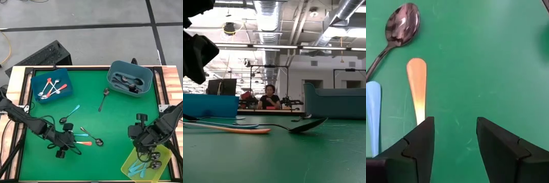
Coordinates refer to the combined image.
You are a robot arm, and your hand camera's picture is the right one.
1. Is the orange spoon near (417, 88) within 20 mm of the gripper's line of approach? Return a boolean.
False
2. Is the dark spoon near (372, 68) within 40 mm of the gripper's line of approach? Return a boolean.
False
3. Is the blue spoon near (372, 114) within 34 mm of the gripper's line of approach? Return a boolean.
False
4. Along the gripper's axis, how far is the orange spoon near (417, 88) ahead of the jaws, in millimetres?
76
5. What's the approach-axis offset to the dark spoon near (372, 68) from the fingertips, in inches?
3.4
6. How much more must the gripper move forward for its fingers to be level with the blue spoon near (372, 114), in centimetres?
5.3
